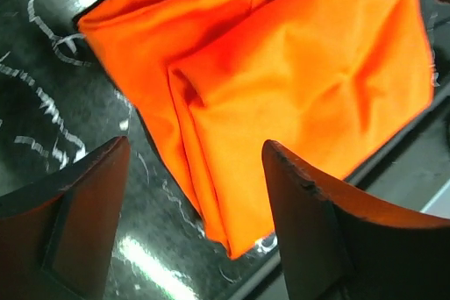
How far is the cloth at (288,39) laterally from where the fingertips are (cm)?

5.3 cm right

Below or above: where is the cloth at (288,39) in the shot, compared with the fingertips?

above

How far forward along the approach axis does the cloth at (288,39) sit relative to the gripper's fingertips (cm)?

7.7 cm

